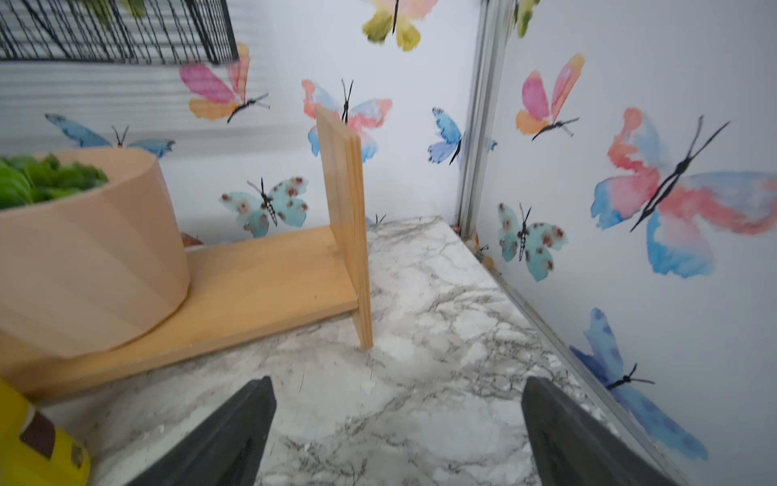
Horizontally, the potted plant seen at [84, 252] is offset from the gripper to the left.
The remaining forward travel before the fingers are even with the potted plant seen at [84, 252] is 89 millimetres.
